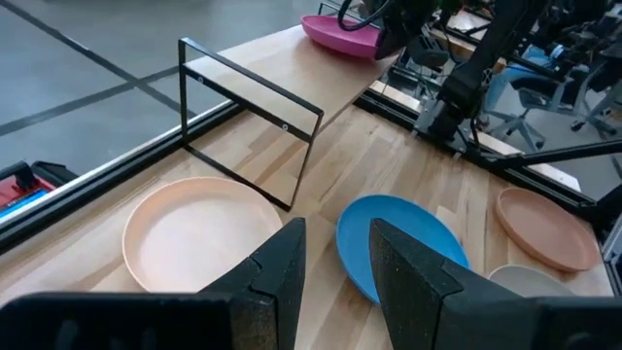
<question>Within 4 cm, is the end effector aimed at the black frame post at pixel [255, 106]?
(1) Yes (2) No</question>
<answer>2</answer>
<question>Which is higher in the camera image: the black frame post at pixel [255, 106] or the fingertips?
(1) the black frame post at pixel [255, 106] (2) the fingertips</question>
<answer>1</answer>
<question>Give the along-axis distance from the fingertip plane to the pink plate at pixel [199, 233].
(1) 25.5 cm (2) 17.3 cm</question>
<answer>1</answer>
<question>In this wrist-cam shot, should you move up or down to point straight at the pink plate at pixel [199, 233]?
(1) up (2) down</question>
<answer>2</answer>
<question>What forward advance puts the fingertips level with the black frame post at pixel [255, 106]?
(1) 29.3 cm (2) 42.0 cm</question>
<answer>1</answer>
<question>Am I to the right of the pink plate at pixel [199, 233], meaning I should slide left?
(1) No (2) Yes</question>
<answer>2</answer>
